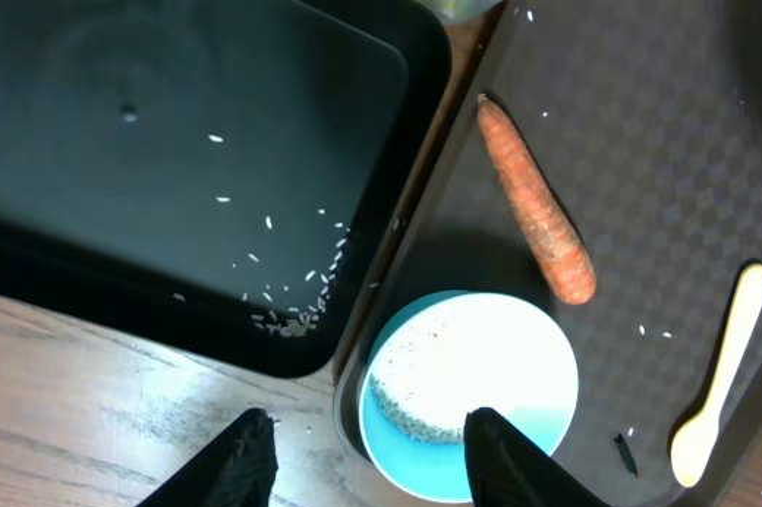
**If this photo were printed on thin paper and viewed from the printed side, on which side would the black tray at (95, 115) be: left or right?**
left

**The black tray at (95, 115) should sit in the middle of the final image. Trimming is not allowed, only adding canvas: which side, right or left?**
left

